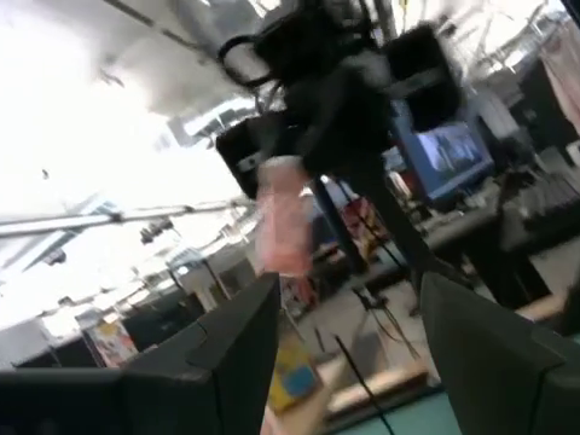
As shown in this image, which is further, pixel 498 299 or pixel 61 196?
pixel 61 196

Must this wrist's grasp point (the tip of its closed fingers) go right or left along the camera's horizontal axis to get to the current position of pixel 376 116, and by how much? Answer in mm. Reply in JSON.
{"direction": "right", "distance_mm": 37}

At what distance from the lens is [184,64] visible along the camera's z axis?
3365 mm

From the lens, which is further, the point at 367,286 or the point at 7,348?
the point at 7,348

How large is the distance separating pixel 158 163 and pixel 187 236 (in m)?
1.105

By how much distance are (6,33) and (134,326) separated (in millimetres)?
2667

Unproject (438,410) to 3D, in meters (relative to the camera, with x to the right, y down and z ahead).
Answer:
(0.210, 0.274, 0.537)

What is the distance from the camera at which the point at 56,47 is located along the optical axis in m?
2.585

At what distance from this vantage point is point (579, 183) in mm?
946

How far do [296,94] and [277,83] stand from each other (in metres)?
0.028

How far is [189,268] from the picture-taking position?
4.772m

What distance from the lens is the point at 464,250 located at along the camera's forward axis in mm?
962

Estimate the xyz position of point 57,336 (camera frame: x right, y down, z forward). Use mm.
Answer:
(-2610, 1341, 4540)

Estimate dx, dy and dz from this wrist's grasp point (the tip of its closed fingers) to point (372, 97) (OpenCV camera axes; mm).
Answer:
(35, -96, 135)

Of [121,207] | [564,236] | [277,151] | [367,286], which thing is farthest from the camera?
[121,207]

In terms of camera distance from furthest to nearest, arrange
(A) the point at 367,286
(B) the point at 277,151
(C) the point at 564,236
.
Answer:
(A) the point at 367,286 → (C) the point at 564,236 → (B) the point at 277,151

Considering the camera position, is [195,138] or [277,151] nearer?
[277,151]

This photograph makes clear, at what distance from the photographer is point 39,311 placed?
177.49 inches

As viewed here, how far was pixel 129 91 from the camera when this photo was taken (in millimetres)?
3305

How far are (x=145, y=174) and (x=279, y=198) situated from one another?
4.183 metres

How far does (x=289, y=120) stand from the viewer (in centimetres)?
28.6

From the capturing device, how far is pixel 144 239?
4770mm

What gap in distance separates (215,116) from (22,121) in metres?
1.512

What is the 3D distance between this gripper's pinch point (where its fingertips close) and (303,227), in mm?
99

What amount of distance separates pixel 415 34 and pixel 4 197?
4250mm

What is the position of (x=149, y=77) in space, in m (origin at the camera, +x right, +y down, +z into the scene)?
(-1.145, -1.140, 3.279)

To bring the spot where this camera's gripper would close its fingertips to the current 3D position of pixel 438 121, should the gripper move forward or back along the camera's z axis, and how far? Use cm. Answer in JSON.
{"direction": "forward", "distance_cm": 13.4}
